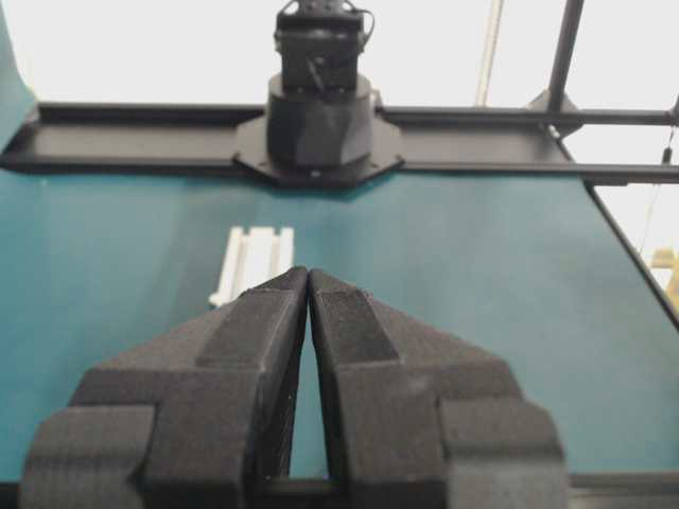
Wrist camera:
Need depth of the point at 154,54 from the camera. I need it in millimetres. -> 1046
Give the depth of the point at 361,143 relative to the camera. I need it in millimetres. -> 743
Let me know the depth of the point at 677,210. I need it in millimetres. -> 878
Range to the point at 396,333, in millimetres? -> 111
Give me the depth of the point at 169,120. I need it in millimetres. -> 892
